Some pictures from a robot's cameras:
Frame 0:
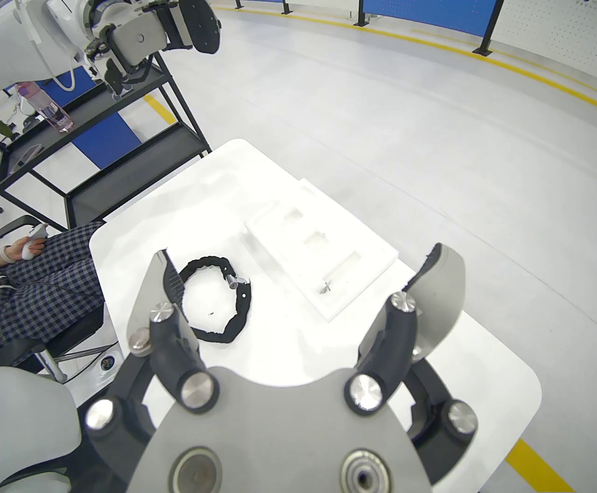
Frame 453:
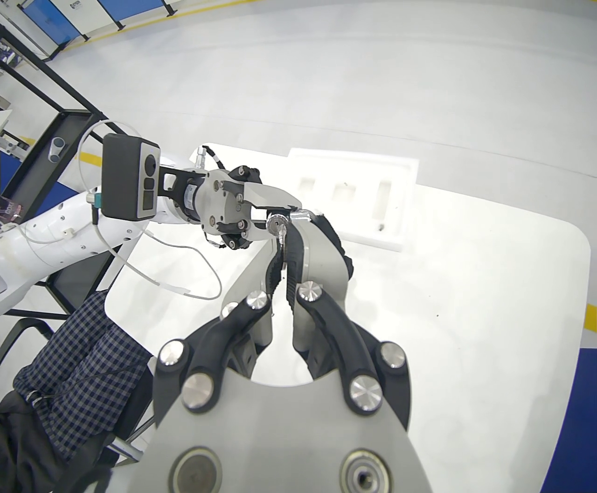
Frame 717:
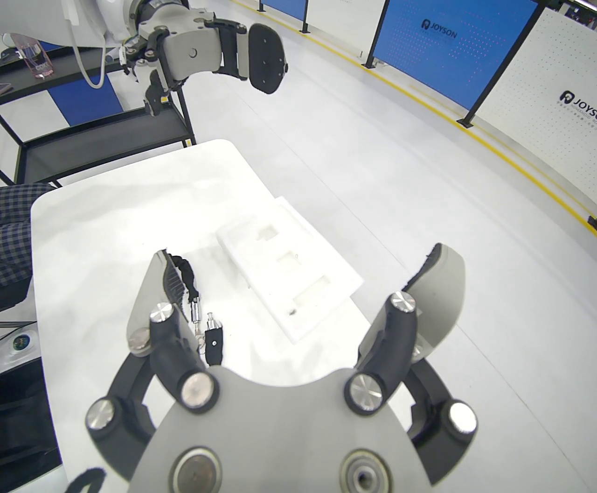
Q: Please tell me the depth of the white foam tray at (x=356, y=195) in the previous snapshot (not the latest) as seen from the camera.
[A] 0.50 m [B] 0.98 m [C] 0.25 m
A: [A]
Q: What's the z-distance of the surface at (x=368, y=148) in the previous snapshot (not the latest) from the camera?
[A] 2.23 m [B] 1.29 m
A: [B]
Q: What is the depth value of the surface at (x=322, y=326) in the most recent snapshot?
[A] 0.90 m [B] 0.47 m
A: [B]
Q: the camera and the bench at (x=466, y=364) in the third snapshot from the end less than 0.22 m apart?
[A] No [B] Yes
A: [A]
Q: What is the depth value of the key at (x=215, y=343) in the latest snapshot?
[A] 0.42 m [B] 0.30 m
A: [A]
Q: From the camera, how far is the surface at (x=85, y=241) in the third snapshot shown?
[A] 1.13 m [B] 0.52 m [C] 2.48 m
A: [B]
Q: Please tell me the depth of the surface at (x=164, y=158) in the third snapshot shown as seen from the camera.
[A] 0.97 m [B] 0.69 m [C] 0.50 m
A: [B]
